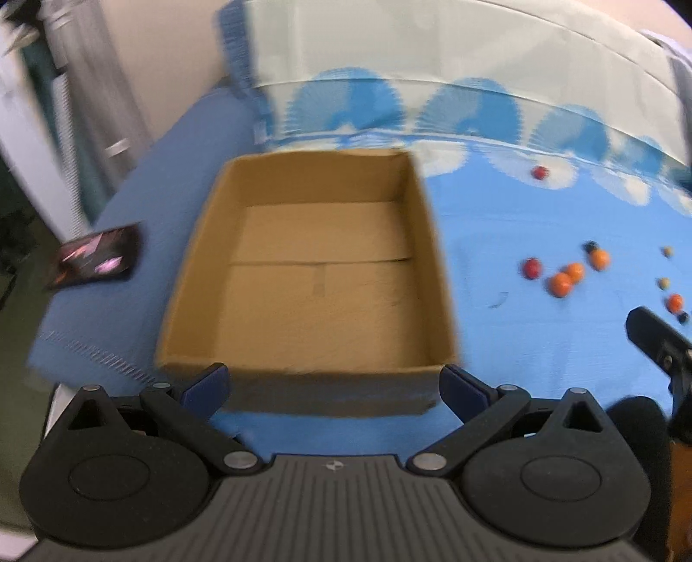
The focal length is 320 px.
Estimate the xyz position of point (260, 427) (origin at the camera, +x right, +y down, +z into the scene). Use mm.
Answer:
(-92, 167, 355)

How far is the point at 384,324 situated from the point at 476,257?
8.19 inches

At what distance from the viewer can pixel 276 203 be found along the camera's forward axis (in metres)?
0.53

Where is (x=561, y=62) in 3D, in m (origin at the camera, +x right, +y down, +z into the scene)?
(0.524, -0.529, 0.469)

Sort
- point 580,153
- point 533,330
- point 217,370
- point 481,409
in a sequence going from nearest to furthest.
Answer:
1. point 481,409
2. point 217,370
3. point 533,330
4. point 580,153

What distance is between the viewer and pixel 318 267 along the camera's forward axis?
1.500 feet

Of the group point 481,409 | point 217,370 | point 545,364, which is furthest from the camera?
point 545,364

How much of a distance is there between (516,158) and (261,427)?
0.74 m

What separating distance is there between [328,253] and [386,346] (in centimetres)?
16.8

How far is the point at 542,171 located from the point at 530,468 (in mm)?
725

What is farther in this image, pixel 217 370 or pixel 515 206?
pixel 515 206

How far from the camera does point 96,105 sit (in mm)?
528

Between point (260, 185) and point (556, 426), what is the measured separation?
0.52 meters

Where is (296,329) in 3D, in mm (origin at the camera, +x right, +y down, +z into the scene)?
(-51, 51, 403)

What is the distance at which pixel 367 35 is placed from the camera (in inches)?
20.17

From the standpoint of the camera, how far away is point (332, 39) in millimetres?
524

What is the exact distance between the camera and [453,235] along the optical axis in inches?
20.19

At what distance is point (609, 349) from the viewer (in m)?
0.36

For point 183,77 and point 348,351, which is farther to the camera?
point 183,77

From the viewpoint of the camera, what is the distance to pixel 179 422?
72 mm

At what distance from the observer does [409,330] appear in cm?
39.0

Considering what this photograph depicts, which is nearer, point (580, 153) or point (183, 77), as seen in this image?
point (580, 153)

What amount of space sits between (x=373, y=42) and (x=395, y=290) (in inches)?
20.64
